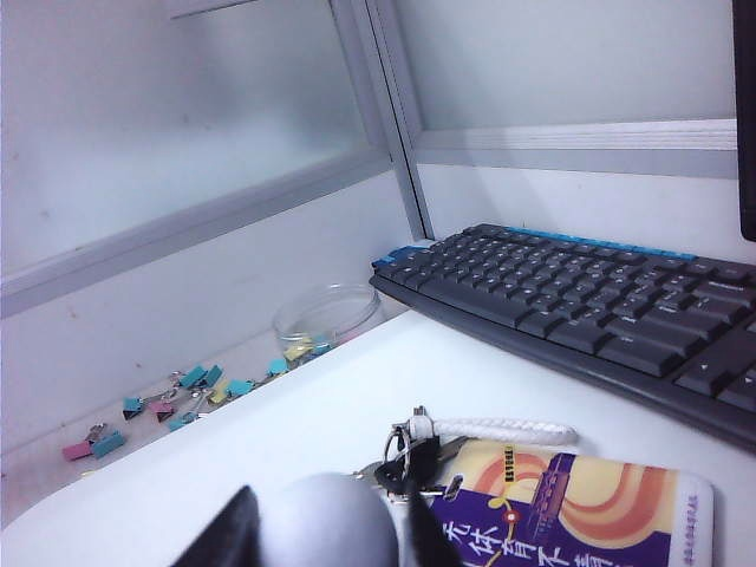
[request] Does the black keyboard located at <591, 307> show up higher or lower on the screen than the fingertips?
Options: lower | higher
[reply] higher
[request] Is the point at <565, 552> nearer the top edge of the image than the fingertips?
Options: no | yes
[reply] no
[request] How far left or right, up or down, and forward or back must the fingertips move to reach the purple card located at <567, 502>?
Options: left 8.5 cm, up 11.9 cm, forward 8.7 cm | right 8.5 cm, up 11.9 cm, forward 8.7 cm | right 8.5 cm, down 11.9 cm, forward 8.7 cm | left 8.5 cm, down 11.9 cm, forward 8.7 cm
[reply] right 8.5 cm, down 11.9 cm, forward 8.7 cm
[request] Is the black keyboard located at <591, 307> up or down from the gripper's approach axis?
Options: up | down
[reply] down
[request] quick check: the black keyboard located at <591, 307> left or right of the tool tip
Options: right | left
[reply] right
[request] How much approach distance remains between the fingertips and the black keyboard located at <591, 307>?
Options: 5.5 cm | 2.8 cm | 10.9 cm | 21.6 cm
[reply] 21.6 cm
